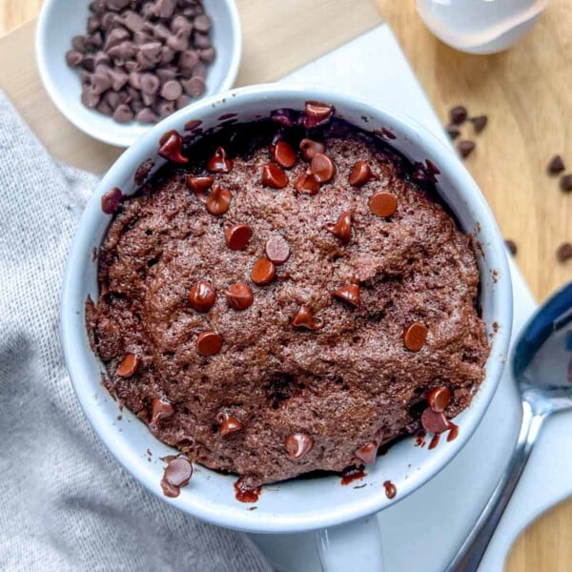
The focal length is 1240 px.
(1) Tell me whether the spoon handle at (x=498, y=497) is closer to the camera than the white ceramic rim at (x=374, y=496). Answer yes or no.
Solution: no
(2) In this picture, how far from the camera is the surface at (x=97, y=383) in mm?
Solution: 292
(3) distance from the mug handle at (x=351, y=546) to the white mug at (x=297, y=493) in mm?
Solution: 21
